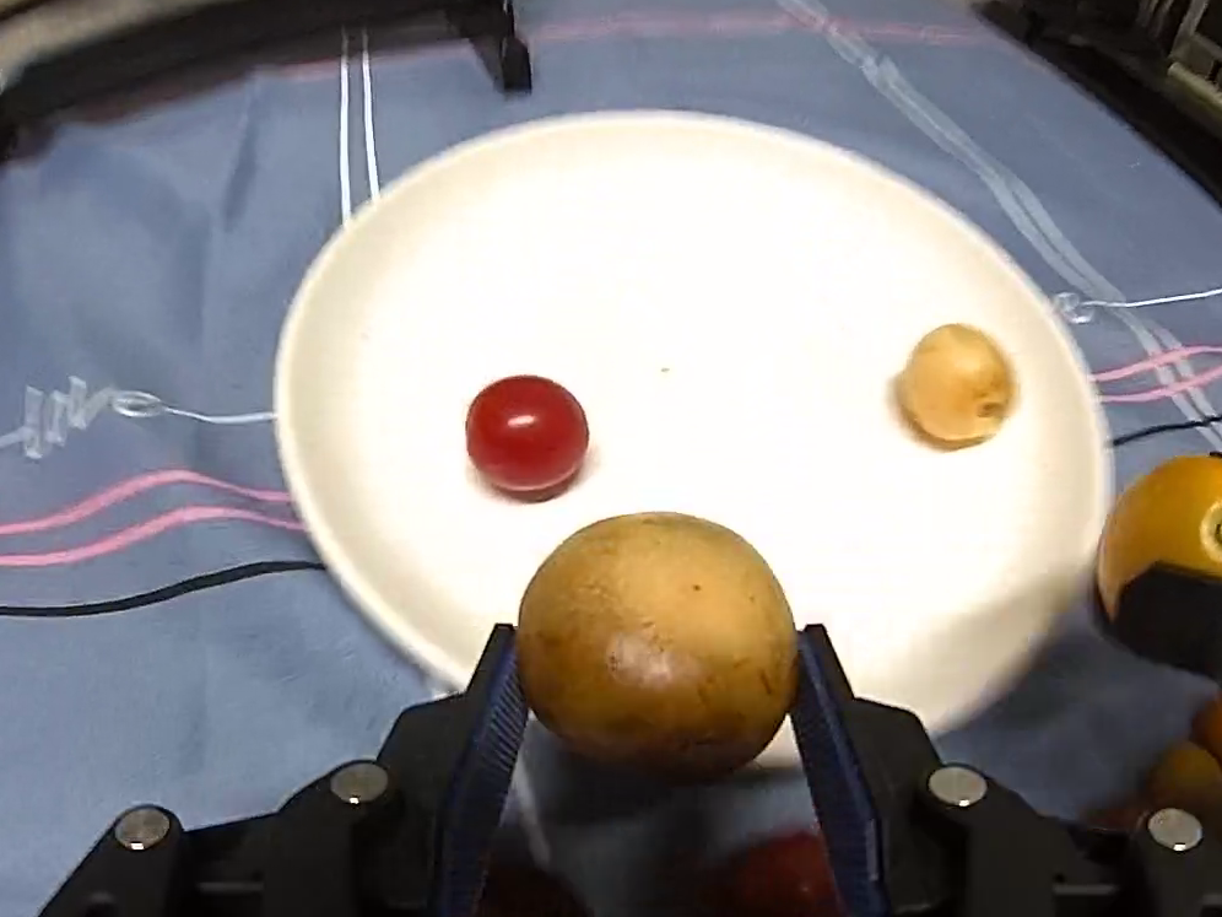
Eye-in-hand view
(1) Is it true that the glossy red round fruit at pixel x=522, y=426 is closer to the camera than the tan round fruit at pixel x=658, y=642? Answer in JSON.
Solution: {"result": "no"}
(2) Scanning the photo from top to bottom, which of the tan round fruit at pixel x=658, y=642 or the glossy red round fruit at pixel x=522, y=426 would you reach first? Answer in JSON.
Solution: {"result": "the glossy red round fruit"}
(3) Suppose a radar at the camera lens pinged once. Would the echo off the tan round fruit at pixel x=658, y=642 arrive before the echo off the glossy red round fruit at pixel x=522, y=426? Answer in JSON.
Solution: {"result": "yes"}
